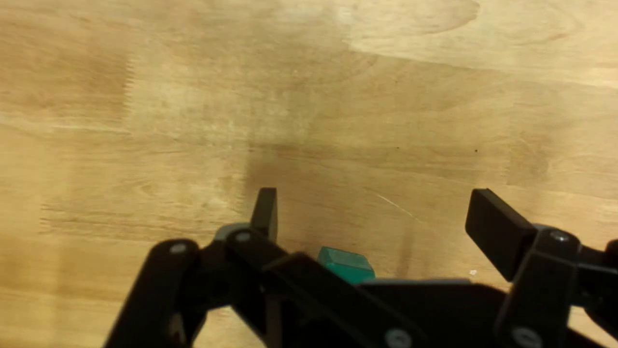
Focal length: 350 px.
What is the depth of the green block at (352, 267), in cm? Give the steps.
Actual size: about 4.1 cm
Endpoints: (317, 259), (375, 273)
Size in the image = sqrt((375 - 317)^2 + (273 - 259)^2) = 60 px
Depth = focal length * actual size / size in the image = 350 * 4.1 / 60 = 23.9 cm
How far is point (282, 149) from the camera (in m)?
0.245
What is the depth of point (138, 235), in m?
0.247
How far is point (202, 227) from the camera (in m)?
0.248
